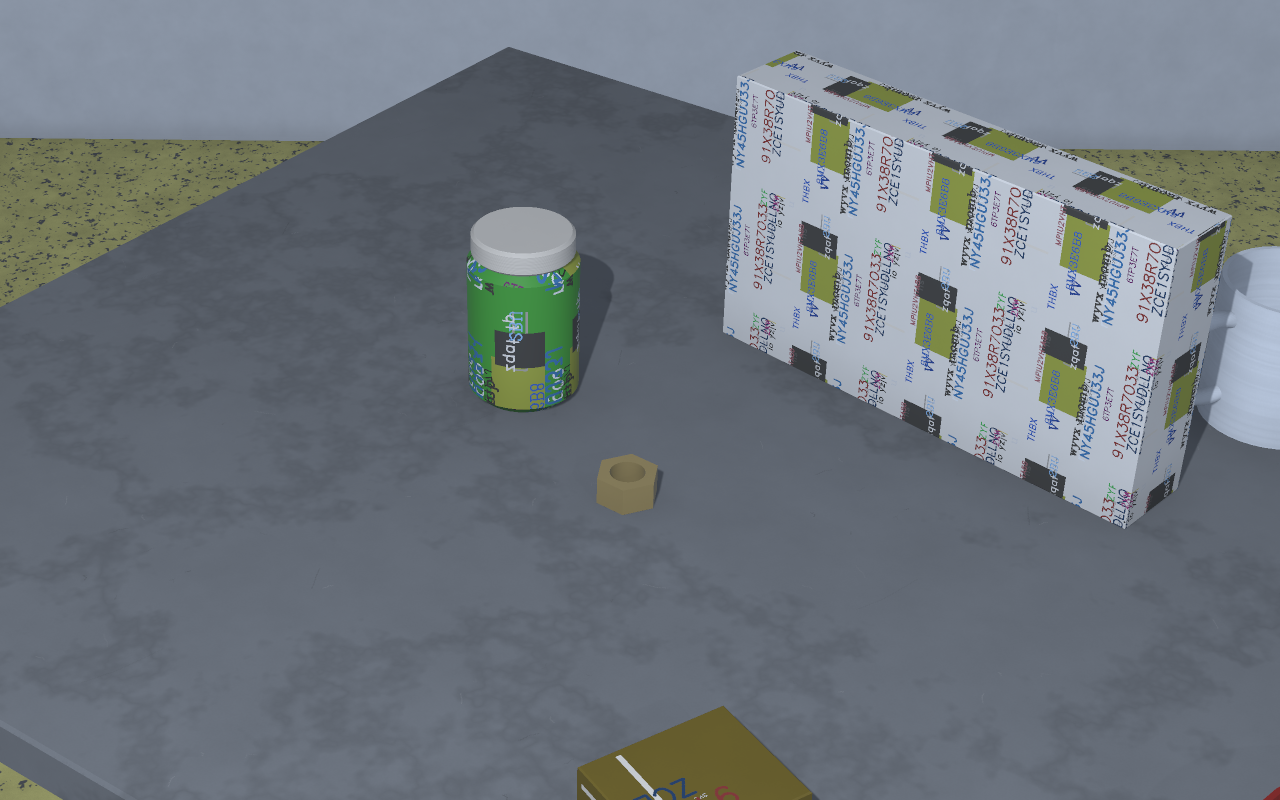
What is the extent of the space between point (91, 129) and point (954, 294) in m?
2.297

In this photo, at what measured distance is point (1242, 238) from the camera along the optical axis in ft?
10.035

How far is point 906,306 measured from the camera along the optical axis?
1228mm

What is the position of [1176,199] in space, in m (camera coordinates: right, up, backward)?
(0.288, 0.108, -1.129)

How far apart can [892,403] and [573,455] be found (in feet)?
0.648

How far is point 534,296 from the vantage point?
1214mm

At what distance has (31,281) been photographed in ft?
9.383

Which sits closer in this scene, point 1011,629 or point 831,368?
point 1011,629

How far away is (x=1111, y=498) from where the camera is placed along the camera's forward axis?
3.856ft

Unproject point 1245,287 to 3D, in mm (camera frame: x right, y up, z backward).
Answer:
(369, 69, -1281)

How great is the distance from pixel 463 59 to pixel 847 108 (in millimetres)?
2034

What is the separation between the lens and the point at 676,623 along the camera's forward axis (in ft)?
3.600

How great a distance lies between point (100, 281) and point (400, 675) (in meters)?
0.456

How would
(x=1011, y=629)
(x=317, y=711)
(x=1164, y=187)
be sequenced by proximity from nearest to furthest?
(x=317, y=711) → (x=1011, y=629) → (x=1164, y=187)

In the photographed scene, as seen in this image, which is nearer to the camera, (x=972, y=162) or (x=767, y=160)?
(x=972, y=162)

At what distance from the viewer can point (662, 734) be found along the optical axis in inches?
38.57

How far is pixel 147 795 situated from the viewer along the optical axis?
980 millimetres
